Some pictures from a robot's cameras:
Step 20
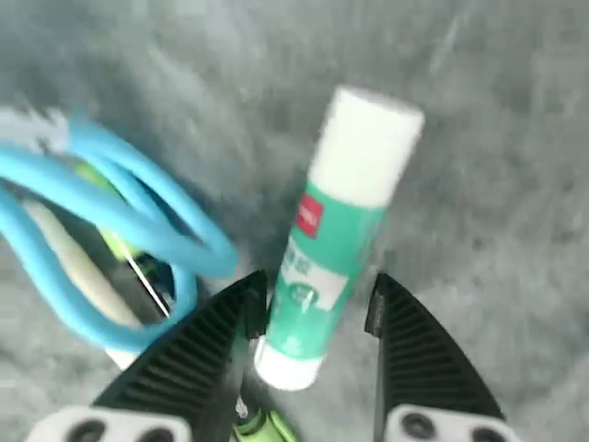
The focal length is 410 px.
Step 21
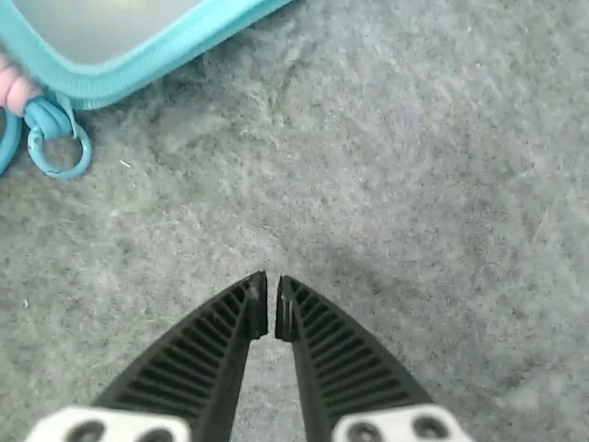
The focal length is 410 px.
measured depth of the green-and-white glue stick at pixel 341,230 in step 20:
100mm
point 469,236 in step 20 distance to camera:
118mm
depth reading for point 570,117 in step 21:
201mm
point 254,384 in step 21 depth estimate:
168mm
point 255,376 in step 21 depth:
169mm
